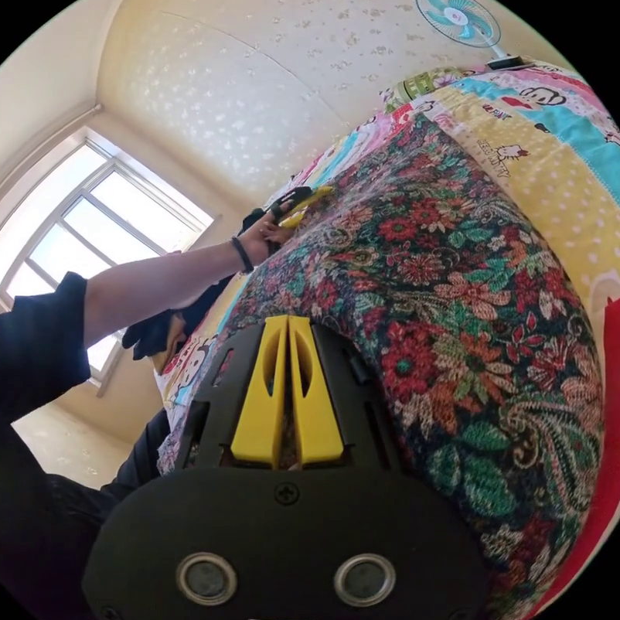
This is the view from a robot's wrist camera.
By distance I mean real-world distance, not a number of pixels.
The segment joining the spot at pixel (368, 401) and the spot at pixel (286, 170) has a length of 6.6 ft.
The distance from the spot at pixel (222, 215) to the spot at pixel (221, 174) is 1.4 ft.
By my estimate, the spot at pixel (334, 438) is 0.2 ft from the camera.
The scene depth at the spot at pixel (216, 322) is 1.8 ft.
